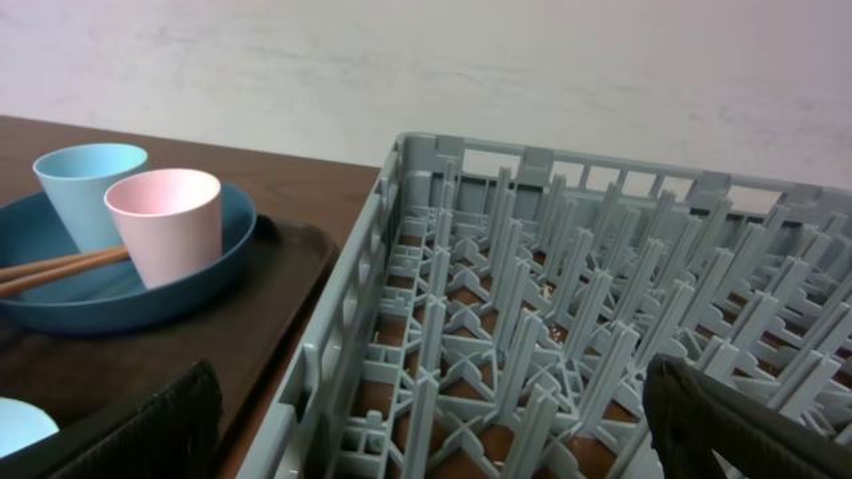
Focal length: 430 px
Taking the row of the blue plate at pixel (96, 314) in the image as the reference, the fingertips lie below it.
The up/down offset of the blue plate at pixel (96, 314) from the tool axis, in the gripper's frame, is 88 millimetres down.
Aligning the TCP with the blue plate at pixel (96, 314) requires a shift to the left.
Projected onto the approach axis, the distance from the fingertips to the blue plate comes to 157 millimetres.
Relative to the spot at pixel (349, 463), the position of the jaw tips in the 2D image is higher.
